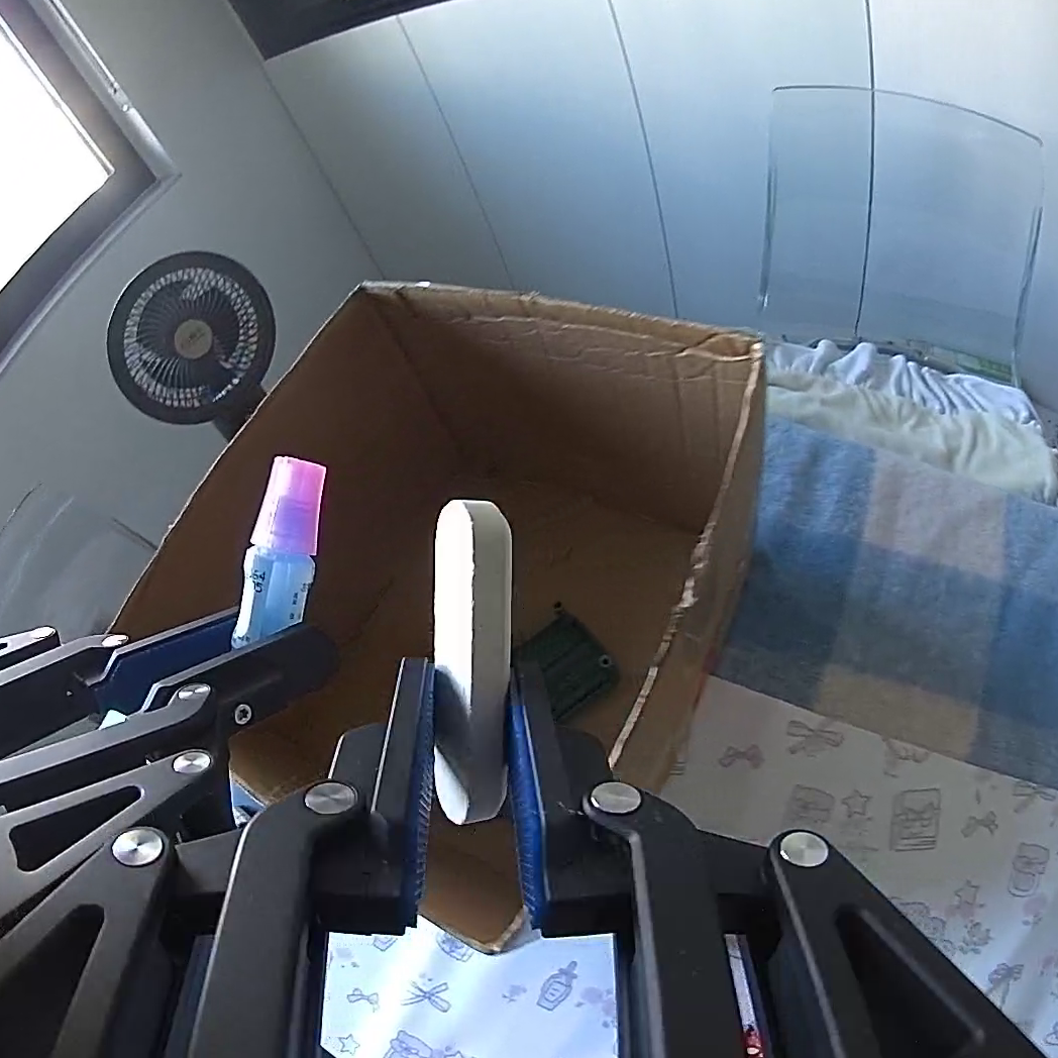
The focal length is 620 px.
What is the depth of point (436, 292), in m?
0.376
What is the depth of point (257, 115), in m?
1.196
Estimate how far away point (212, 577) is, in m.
0.366
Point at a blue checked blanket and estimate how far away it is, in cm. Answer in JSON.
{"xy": [944, 613], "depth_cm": 35.1}
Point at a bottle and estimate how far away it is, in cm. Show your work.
Pixel: (283, 549)
Endpoints: (247, 551), (313, 561)
Apparent size = √((313 − 247)² + (561 − 551)²) = 67 px
Physical size ≈ 1.8 cm
Distance = focal length × physical size ÷ apparent size = 620 × 1.8 ÷ 67 = 16.7 cm
